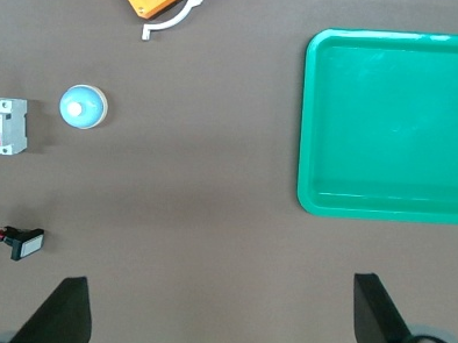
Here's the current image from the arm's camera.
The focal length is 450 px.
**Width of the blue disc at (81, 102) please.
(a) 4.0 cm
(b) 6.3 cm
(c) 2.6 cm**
b

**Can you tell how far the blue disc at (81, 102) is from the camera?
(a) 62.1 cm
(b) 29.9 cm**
a

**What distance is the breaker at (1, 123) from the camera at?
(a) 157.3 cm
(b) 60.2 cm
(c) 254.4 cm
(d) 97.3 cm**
b

